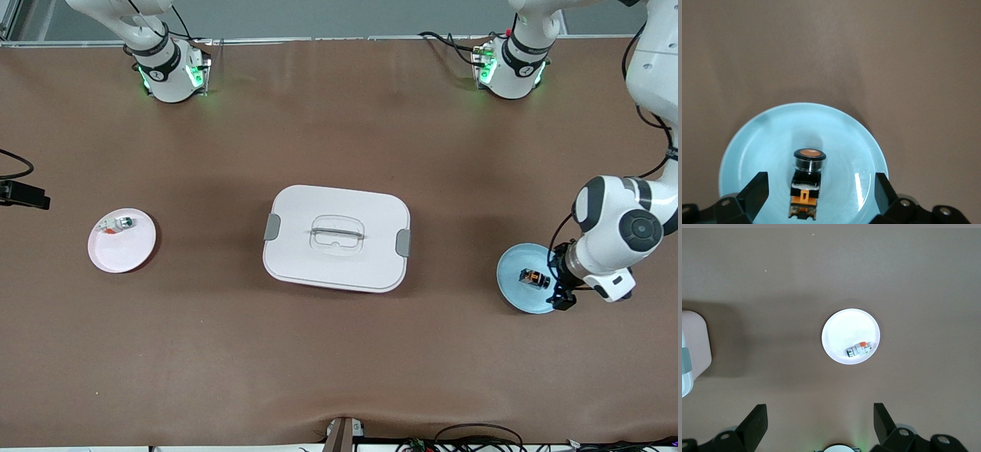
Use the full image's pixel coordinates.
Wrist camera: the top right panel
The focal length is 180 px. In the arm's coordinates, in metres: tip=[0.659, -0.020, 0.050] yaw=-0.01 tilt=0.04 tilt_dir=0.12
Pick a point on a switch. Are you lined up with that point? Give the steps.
Switch: pixel (805, 183)
Going straight down, the gripper lands at: (822, 171)
Gap right in the image ≈ -0.017 m
Gap up in the image ≈ -0.009 m
Image right, in the arm's axes = (cos(yaw), sin(yaw)) = (cos(-0.01), sin(-0.01)) = (1.000, -0.010)
Image up, in the arm's axes = (-sin(yaw), cos(yaw)) = (0.010, 1.000)
Move = gap right × image right + gap up × image up = -0.017 × (1.000, -0.010) + (-0.009) × (0.010, 1.000) = (-0.017, -0.009) m
Goal = tip + move = (0.659, -0.020) + (-0.017, -0.009) = (0.642, -0.029) m
Length of the move = √((-0.017)² + (-0.009)²) = 0.019 m
Lined up (within 0.02 m)? 0.019 < 0.02, so yes
